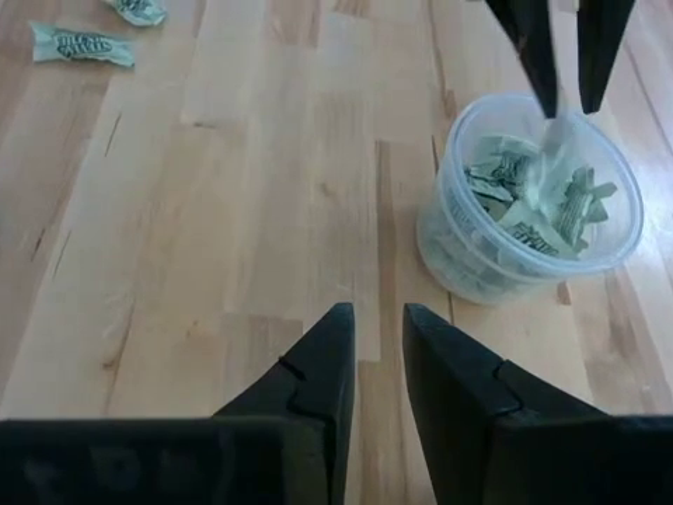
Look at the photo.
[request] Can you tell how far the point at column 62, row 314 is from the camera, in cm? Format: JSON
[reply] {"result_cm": 22.5}
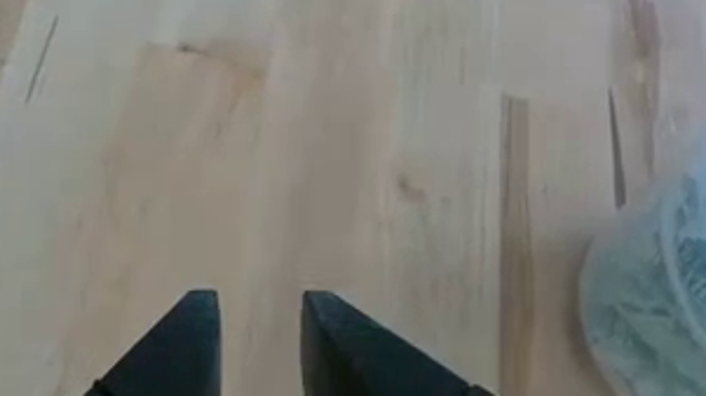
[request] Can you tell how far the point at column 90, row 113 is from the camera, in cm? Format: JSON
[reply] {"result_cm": 24.4}
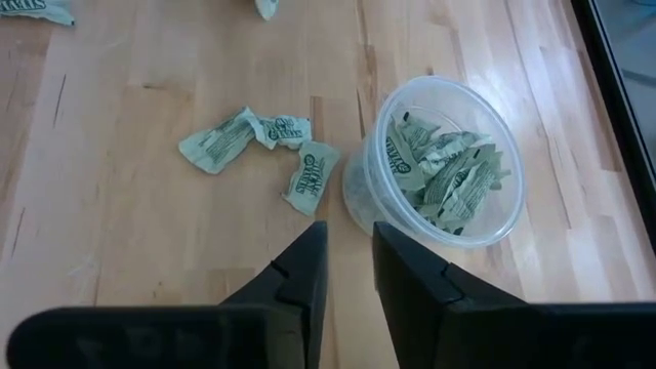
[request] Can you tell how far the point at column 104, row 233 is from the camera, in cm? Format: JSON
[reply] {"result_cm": 19.4}
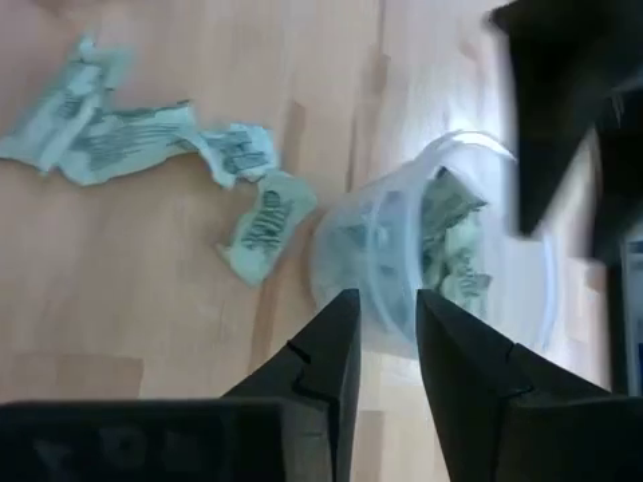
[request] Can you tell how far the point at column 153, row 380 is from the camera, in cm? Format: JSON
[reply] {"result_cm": 17.3}
